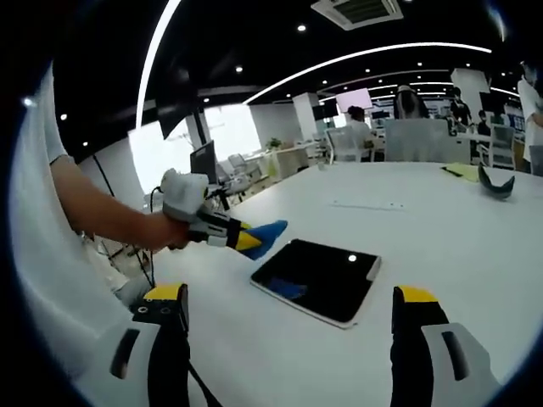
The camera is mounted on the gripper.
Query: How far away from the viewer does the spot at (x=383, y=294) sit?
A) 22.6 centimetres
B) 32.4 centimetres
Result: A
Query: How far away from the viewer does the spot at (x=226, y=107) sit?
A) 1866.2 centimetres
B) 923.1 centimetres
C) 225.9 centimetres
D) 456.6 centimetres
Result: D
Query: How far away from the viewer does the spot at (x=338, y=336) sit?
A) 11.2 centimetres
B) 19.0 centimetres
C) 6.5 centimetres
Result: B
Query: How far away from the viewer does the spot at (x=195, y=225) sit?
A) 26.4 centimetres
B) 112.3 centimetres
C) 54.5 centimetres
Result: A
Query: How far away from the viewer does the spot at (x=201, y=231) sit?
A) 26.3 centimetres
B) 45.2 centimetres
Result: A
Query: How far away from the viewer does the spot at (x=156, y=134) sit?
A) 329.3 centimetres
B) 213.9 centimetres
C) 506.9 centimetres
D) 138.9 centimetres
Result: A
